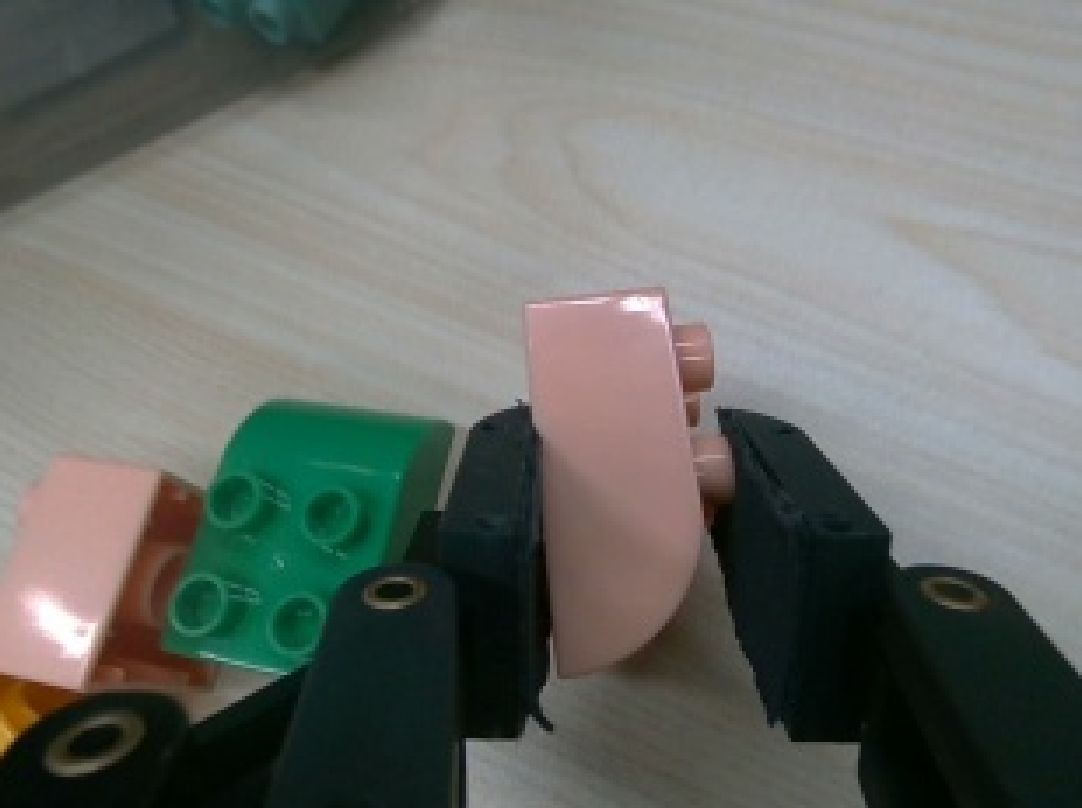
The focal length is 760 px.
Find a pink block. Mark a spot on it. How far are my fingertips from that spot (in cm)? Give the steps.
Where the fingertips would meet: at (626, 463), depth ≈ 11.2 cm
Pink block: at (614, 362), depth ≈ 9.2 cm
Ahead = object depth - fingertip depth = 9.2 - 11.2 = -2.0 cm
Right of the fingertips ≈ -0.3 cm
Down from the fingertips ≈ -1.3 cm
Distance = √(ahead² + right² + down²) = √((-2.0)² + (-0.3)² + (-1.3)²) = 2.4 cm
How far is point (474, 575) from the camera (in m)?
0.072
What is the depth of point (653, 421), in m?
0.090
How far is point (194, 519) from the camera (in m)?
0.121
